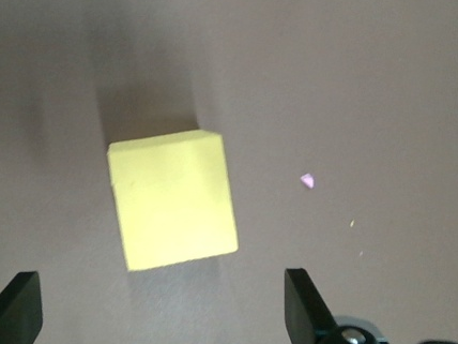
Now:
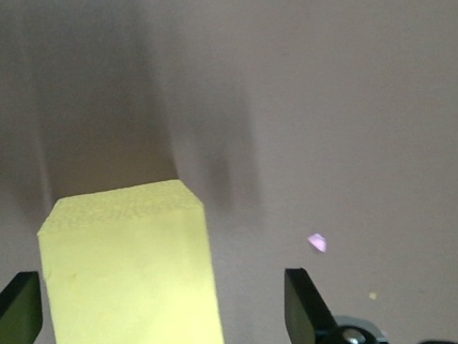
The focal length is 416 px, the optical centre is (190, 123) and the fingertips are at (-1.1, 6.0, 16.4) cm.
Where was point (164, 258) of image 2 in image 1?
[195, 173]
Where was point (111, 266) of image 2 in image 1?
[158, 177]
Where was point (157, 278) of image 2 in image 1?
[190, 186]
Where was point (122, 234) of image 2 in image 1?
[165, 155]
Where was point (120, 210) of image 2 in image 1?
[162, 143]
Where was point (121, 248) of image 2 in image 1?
[165, 165]
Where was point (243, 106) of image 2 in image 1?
[249, 73]
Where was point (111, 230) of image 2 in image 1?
[157, 153]
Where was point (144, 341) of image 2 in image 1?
[181, 230]
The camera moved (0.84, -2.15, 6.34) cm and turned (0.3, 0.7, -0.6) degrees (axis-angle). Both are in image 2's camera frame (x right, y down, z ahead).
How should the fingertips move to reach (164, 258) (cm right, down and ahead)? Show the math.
In image 1: (195, 173)
Lens distortion: small
Corrected for the turn = (195, 173) rotated by (-0.3, -0.7, 0.6) degrees = (189, 175)
Shift in y = 175 - 258 = -83 px
Pixels from centre = 175 - 123 = 52 px
Depth = (focal length × move down - pixels from centre × move ahead) / shift = (416 × (-2.15) - 52 × 6.34) / (-83) = (-894.4 - 329.68) / (-83) = -1224.08 / (-83) = 14.7 cm
Right of the camera = (x - centre x) × depth / focal length = (164 - 190) × 14.7 / 416 = -0.9 cm
Down from the camera = (y - centre y) × depth / focal length = (258 - 123) × 14.7 / 416 = 4.8 cm
From the fingertips = (right, down, depth) - fingertips = (-0.9, 4.8, 14.7) - (-1.1, 6.0, 16.4) = (0.2, -1.2, -1.7) cm
If I closed now, would that point be between the fingertips? maybe
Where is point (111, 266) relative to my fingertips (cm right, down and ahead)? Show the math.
In image 1: (158, 177)
Lens distortion: small
Corrected for the turn = (158, 177) rotated by (-0.3, -0.7, 0.6) degrees = (152, 179)
Shift in y = 179 - 266 = -87 px
Pixels from centre = 179 - 123 = 56 px
Depth = (focal length × move down - pixels from centre × move ahead) / shift = (416 × (-2.15) - 56 × 6.34) / (-87) = (-894.4 - 355.04) / (-87) = -1249.44 / (-87) = 14.4 cm
Right of the camera = (x - centre x) × depth / focal length = (111 - 190) × 14.4 / 416 = -2.7 cm
Down from the camera = (y - centre y) × depth / focal length = (266 - 123) × 14.4 / 416 = 5.0 cm
From the fingertips = (right, down, depth) - fingertips = (-2.7, 5.0, 14.4) - (-1.1, 6.0, 16.4) = (-1.6, -1.0, -2.0) cm
If I closed now, would that point be between the fingertips? maybe
